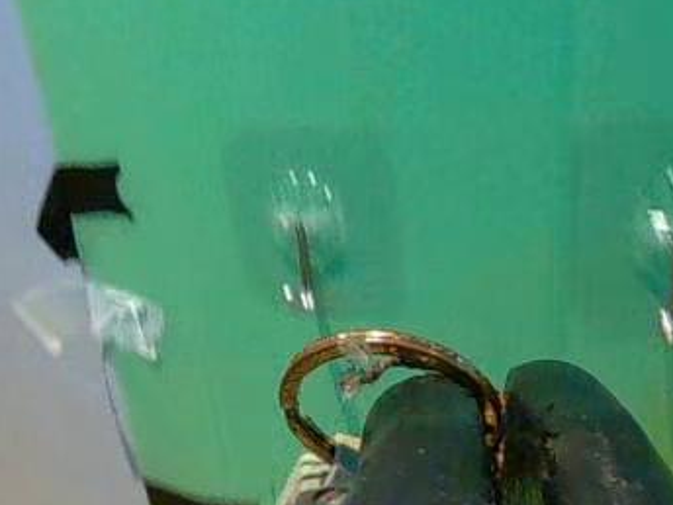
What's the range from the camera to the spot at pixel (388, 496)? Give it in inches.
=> Approximately 2.6 in.
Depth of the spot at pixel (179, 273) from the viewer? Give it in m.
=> Roughly 0.271 m from the viewpoint.
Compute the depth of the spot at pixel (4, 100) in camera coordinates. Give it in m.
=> Around 0.289 m.
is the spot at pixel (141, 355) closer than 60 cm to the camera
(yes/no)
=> yes
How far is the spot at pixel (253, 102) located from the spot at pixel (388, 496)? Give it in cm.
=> Just about 17.9 cm.
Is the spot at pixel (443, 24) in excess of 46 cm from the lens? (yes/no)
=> no
